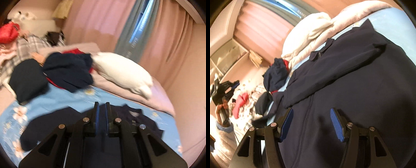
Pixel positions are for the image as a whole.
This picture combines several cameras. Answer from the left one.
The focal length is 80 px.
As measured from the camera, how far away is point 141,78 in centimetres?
62.5

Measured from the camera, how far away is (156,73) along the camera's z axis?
3.894 ft

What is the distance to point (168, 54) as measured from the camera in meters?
0.965

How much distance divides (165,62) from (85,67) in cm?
135.4

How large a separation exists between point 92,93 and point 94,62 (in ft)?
0.893

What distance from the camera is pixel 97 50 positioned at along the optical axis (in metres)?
1.086

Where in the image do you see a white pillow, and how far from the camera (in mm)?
[122, 73], 603 mm

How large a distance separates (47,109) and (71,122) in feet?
0.551

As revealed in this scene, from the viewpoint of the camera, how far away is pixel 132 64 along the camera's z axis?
0.681 meters

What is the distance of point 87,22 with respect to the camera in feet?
2.893

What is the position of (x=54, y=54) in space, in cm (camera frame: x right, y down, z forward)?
(-37.8, -23.4, 49.4)

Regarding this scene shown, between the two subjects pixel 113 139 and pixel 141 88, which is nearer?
pixel 113 139

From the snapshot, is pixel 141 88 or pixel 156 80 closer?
pixel 141 88

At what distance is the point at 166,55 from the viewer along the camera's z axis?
38.69 inches

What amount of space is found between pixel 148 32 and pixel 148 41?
13.6cm

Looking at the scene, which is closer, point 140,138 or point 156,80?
point 140,138

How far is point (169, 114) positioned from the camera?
69.0 cm

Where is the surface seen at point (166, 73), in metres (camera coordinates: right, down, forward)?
(1.170, -0.219, 1.131)
